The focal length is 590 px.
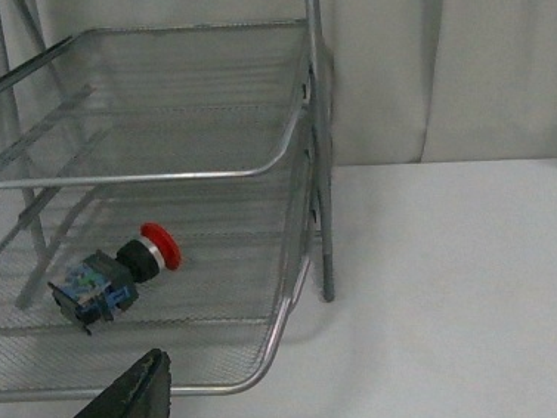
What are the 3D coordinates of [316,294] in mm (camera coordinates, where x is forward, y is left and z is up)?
(535, -36, -78)

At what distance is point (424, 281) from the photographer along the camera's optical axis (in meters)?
0.54

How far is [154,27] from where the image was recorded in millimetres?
641

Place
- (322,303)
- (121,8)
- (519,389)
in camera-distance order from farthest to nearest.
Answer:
(121,8) → (322,303) → (519,389)

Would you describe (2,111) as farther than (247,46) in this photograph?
No

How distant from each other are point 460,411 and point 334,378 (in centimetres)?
9.6

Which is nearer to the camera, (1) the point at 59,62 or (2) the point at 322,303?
(2) the point at 322,303

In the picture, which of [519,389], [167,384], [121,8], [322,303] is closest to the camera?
[167,384]

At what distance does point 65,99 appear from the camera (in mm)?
650

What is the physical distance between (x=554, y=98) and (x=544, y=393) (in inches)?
15.78

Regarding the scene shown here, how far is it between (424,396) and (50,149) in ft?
1.40

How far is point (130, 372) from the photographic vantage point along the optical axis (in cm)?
9.2

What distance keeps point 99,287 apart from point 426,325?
26.4 cm

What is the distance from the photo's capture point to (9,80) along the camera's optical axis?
0.54 m

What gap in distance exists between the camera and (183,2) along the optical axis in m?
0.63

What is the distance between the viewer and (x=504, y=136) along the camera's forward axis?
2.360ft

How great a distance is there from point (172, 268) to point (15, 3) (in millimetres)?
337

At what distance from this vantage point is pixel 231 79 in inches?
25.90

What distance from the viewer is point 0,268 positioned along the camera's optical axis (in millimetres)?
503

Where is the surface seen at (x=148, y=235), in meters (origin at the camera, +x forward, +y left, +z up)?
(0.409, 0.087, -0.018)

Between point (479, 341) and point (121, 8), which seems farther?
point (121, 8)

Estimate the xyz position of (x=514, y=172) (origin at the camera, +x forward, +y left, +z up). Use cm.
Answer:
(71.2, -29.6, 4.6)

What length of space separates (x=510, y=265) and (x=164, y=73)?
0.42 m
